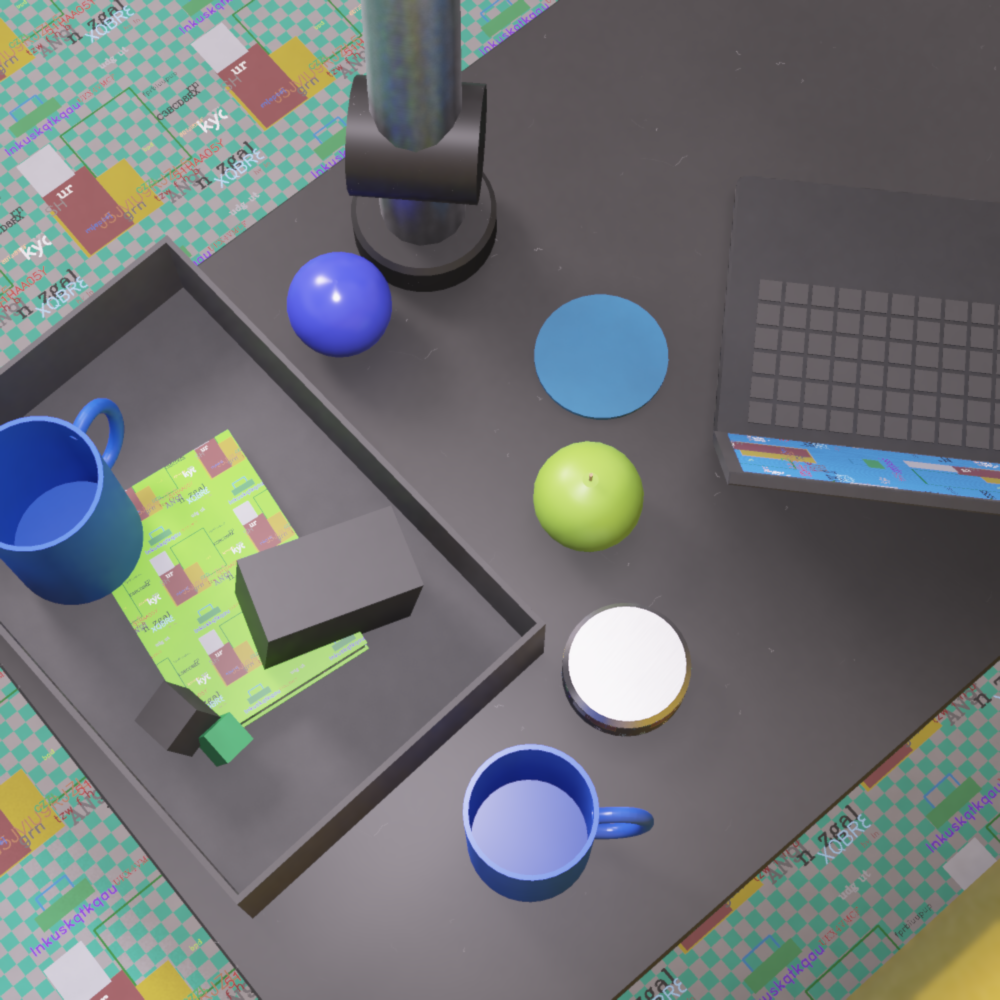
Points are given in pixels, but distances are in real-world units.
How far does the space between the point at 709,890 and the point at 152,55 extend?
4.316 ft

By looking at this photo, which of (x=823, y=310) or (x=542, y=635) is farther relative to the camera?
(x=823, y=310)

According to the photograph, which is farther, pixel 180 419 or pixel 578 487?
pixel 180 419

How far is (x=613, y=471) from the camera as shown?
49.29 inches

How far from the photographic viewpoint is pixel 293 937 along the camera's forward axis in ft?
4.000

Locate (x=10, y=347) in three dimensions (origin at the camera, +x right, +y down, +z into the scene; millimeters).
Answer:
(-530, -165, 2040)

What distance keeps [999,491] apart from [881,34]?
441mm

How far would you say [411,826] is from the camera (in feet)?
4.075

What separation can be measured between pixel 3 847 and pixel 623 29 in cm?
100.8

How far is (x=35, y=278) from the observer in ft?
6.779

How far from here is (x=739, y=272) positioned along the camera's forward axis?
4.458 feet

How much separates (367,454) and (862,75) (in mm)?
493

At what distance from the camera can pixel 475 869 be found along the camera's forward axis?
1.222m

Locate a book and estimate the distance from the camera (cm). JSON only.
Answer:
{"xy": [198, 583], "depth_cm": 127.8}

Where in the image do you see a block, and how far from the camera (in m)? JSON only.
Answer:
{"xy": [327, 586], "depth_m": 1.196}

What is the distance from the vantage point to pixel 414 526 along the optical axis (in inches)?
51.45

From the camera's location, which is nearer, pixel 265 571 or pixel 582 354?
pixel 265 571

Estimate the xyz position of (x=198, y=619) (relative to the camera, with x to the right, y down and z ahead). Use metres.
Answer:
(-0.203, 0.080, 1.270)

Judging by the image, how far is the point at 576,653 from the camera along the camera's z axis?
124.4 centimetres
